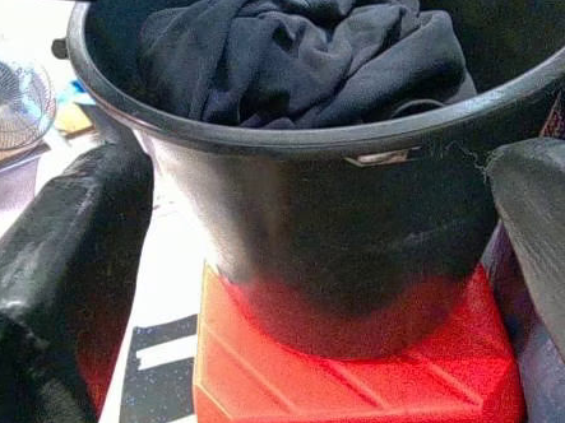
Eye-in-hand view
Depth comparison between the bucket located at 361,139 and the surface at 495,394: which is farther?

The surface at 495,394

If you stretched a string from the surface at 390,251 straight to the bucket located at 361,139, how long would it be? Answer in centimetres.

11.6 centimeters

what's the gap in depth from the surface at 290,148 to the surface at 242,376
Answer in centimetres.

26.6 centimeters

What depth would a depth sensor at the camera report for the surface at 242,50? Answer in centimetres.

29.7 centimeters

The surface at 445,335 further away than the surface at 535,205? Write 1 for yes and 0 for no.

1

Could you estimate how far the surface at 390,251 is from the camera? Answer in centimetres.

29.4 centimeters

How much distance lies between the surface at 242,376 and the surface at 535,205, point to point? Answer in centimetres.

40.4 centimeters

Say how far the surface at 445,335 is from the surface at 290,148. Answer in centimetres.

30.9 centimeters

